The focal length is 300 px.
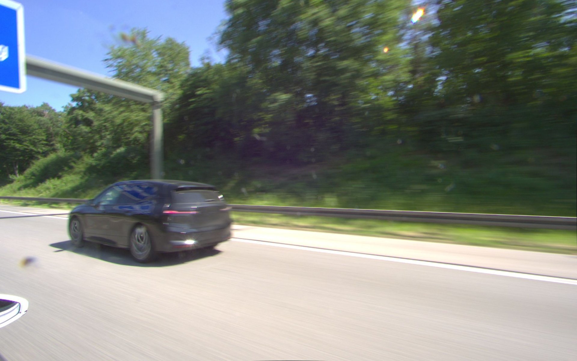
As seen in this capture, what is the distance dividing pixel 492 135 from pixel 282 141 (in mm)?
12349

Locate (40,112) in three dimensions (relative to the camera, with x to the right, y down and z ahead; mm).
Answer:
(-49829, -14175, 59205)

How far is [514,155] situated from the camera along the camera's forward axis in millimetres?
13481

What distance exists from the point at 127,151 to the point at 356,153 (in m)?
25.1

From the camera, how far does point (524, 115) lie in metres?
14.6

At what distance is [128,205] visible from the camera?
22.4ft

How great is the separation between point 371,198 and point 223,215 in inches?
391

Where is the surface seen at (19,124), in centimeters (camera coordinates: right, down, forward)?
(-4600, -1015, 5031)

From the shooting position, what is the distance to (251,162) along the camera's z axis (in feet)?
75.5

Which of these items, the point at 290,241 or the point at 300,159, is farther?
the point at 300,159

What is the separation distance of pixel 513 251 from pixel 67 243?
11.7m

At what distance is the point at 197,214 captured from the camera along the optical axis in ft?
16.8

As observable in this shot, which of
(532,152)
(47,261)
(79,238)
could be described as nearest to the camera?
(47,261)

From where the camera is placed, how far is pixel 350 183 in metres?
15.9

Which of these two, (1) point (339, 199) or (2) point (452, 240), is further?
(1) point (339, 199)

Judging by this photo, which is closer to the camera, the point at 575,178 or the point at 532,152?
the point at 575,178

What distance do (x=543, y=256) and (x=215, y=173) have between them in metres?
19.8

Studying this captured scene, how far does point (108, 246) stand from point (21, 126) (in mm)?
60953

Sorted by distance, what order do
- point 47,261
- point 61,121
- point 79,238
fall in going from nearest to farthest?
point 47,261, point 79,238, point 61,121

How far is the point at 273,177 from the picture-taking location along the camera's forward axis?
2017 cm

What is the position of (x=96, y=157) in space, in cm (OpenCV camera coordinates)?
(-2324, -329, 3565)

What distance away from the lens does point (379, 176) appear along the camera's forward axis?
15403mm

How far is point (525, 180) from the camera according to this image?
1195 centimetres
